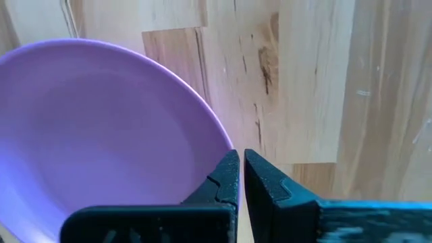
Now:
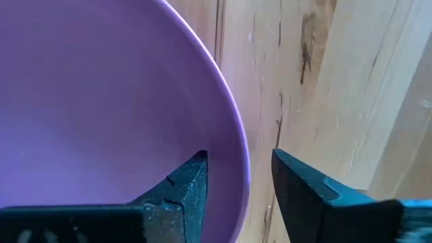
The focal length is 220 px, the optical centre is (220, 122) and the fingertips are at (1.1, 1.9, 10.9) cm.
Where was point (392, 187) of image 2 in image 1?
[354, 157]
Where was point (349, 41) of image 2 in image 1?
[294, 60]
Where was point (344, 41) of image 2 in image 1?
[291, 60]
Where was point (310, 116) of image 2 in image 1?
[279, 116]
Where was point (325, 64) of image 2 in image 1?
[281, 78]
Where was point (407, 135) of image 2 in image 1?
[354, 116]
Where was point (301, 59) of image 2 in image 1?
[263, 77]
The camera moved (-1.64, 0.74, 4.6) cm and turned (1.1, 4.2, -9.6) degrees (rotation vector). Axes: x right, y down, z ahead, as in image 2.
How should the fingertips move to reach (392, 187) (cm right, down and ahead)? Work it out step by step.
Match in image 1: (354, 157)
Lens distortion: small
Without the rotation = (354, 157) rotated by (-1.1, -4.2, 9.6) degrees = (326, 180)
Disparity in x = 326 - 392 = -66 px
Pixels from centre = 326 - 220 = 106 px
Depth = (focal length × move right - pixels from centre × move ahead) / disparity = (220 × (-1.64) - 106 × 4.6) / (-66) = (-360.8 - 487.6) / (-66) = -848.4 / (-66) = 12.9 cm
Right of the camera = (x - centre x) × depth / focal length = (392 - 220) × 12.9 / 220 = 10.1 cm
Down from the camera = (y - centre y) × depth / focal length = (187 - 122) × 12.9 / 220 = 3.8 cm
From the fingertips = (right, down, depth) - fingertips = (10.1, 3.8, 12.9) - (1.1, 1.9, 10.9) = (9.0, 1.9, 2.0) cm
Between the fingers? no
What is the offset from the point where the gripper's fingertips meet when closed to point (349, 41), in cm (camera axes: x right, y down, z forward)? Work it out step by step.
Match in image 1: (294, 60)
Lens distortion: small
Without the rotation = (294, 60) rotated by (-1.1, -4.2, 9.6) degrees = (285, 77)
Disparity in x = 285 - 349 = -64 px
Pixels from centre = 285 - 220 = 65 px
Depth = (focal length × move right - pixels from centre × move ahead) / disparity = (220 × (-1.64) - 65 × 4.6) / (-64) = (-360.8 - 299) / (-64) = -659.8 / (-64) = 10.3 cm
Right of the camera = (x - centre x) × depth / focal length = (349 - 220) × 10.3 / 220 = 6.0 cm
Down from the camera = (y - centre y) × depth / focal length = (41 - 122) × 10.3 / 220 = -3.8 cm
From the fingertips = (right, down, depth) - fingertips = (6.0, -3.8, 10.3) - (1.1, 1.9, 10.9) = (4.9, -5.7, -0.6) cm
Between the fingers? no
